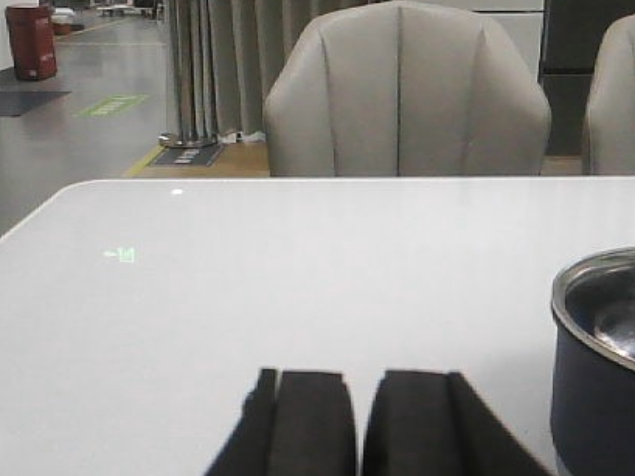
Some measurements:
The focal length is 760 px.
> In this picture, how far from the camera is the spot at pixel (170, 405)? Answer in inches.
Its depth is about 18.6 inches.
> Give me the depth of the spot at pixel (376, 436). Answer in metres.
Depth: 0.099 metres.
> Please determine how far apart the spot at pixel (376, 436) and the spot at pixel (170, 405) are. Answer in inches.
roughly 15.5 inches
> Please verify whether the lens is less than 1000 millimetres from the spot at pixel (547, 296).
yes
